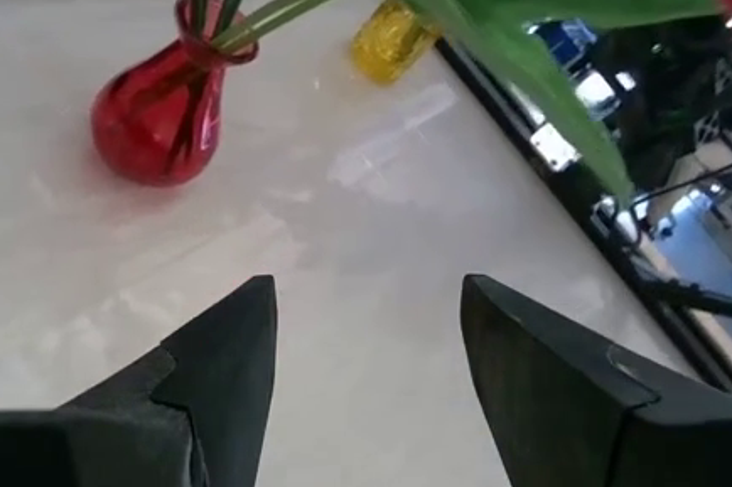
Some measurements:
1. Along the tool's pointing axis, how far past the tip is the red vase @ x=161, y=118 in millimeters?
184 mm
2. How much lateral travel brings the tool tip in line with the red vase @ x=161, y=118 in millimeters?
92 mm left
